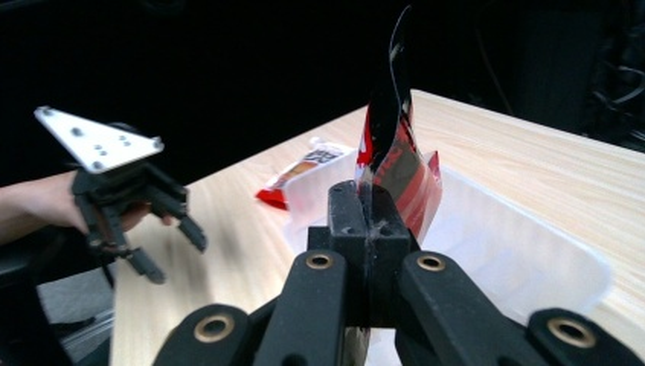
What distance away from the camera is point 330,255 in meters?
0.071

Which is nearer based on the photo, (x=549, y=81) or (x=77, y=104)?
(x=77, y=104)

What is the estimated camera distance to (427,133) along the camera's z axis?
0.534 metres

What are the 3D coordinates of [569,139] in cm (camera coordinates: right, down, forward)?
(33.0, -5.8, 43.9)

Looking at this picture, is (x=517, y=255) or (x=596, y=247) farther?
(x=596, y=247)

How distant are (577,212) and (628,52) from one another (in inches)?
51.31

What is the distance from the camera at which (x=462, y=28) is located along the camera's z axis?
4.428 feet

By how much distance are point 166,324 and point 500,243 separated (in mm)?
322

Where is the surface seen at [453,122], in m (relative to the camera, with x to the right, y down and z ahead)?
(0.216, -0.099, 0.543)

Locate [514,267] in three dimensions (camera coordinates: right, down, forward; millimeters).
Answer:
(148, 65, 253)

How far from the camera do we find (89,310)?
122.9cm

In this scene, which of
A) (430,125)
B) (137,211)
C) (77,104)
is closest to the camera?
(137,211)

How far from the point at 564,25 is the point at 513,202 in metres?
1.087

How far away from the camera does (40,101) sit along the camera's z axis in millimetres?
817

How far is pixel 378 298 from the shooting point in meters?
0.076

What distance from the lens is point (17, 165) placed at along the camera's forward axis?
865 millimetres

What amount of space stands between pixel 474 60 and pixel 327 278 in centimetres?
157.3

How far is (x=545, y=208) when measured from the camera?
352 millimetres

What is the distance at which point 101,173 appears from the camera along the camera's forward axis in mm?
289

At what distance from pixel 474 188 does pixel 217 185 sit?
0.408 metres

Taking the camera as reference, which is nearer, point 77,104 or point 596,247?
point 596,247

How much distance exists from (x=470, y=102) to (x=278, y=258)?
1.413m

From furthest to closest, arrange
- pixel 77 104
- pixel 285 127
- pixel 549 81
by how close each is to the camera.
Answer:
pixel 549 81 → pixel 285 127 → pixel 77 104
